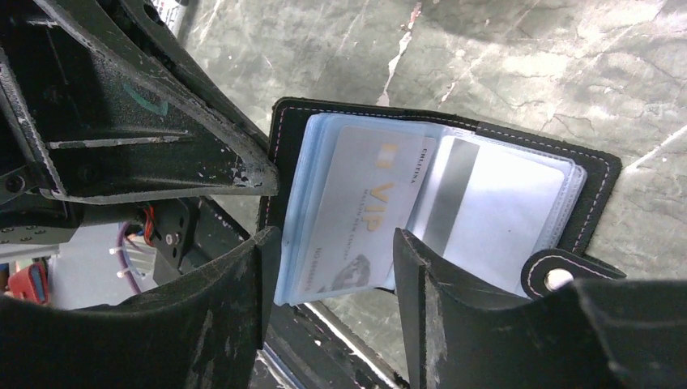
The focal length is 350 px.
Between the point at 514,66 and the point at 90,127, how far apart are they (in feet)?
0.586

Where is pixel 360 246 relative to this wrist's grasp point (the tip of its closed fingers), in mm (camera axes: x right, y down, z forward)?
(11, 8, 22)

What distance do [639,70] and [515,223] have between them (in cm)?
7.6

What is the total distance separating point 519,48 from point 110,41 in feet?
0.528

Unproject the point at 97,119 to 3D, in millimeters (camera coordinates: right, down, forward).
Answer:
(-95, -27, 130)

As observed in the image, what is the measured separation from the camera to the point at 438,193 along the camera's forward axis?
0.181 m

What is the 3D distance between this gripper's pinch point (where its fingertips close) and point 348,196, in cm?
1.8

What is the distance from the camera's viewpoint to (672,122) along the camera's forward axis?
0.129m

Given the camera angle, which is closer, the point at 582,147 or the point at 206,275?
the point at 206,275

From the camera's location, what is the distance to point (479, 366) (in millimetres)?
57

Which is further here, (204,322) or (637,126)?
(637,126)

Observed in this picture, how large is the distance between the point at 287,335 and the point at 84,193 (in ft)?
0.579

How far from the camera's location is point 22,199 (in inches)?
10.20

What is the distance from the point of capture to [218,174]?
140 mm

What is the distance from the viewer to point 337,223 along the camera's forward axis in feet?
0.515

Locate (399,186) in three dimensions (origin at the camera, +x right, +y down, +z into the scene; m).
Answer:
(0.024, -0.003, 0.169)

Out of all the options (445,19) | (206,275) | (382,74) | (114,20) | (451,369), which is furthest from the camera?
(382,74)

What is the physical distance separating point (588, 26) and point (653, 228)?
0.084 m

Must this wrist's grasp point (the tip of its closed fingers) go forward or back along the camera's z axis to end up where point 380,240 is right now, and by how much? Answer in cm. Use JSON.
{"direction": "forward", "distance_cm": 2.9}

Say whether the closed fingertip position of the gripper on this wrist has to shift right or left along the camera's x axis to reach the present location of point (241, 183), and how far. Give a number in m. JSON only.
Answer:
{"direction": "left", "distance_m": 0.037}

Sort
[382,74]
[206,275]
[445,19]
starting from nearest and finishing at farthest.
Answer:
[206,275] < [445,19] < [382,74]

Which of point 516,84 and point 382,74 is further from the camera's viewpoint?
point 382,74

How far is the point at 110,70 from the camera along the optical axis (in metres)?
0.120

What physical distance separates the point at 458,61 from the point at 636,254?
113 millimetres

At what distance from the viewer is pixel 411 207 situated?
183mm

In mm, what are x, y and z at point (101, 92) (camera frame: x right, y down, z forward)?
(-89, -36, 125)

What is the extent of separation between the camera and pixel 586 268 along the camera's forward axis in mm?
125
